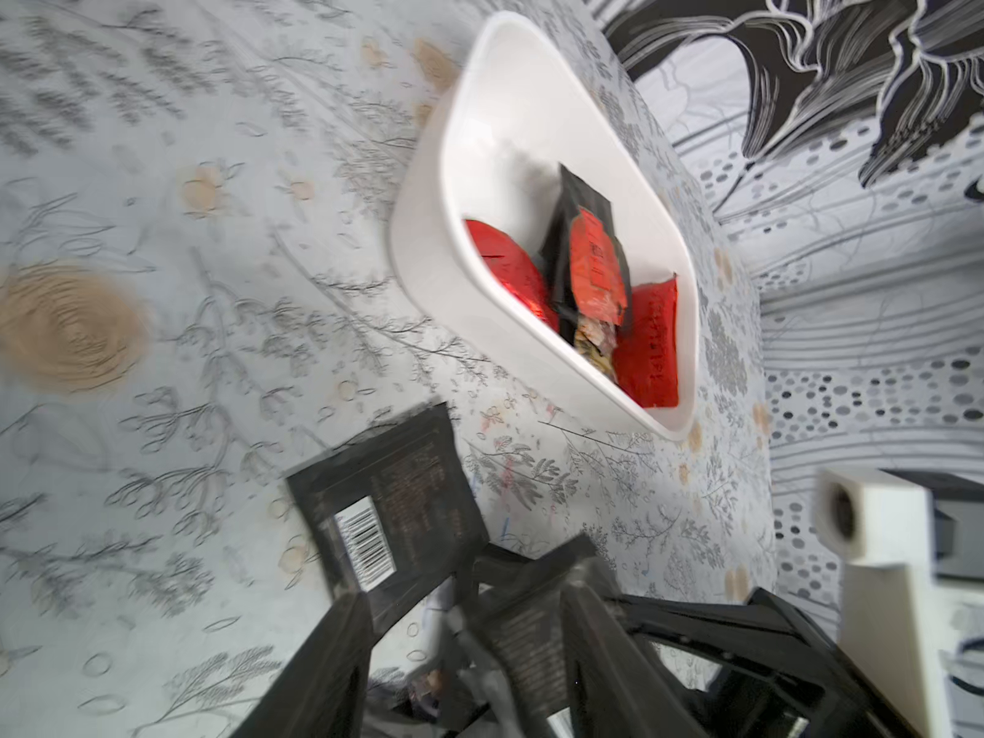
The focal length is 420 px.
Relative to my fingertips, how far to the side is the big barcode sachet at (384, 498) (mm)? Roughly is fine. -> 35 to the left
Please estimate the fingertips' distance from the white plastic tub at (519, 119). (Unit: mm) Roughly is fine. -> 270
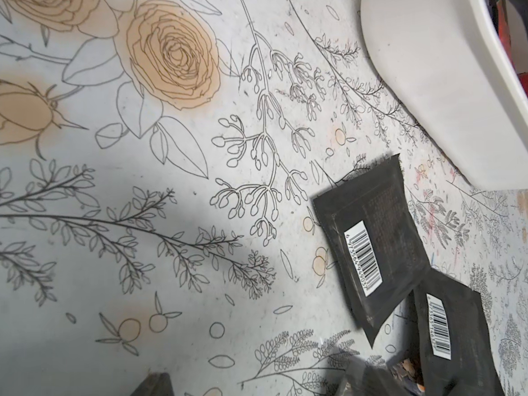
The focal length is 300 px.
Relative to my fingertips, how far to the side is the white plastic tub at (435, 49) (mm)? Roughly is fine. -> 94 to the right
Please estimate the fingertips' distance from the big barcode sachet at (363, 214). (Unit: mm) Roughly is fine. -> 108
